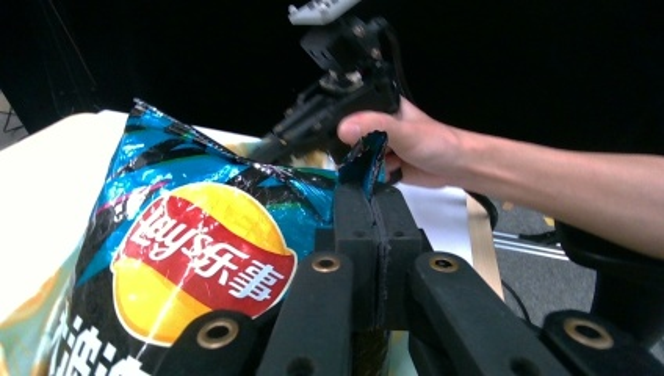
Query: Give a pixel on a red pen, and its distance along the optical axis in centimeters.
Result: I can't answer that: there isn't a red pen in the photo.
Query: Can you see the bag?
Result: Yes.
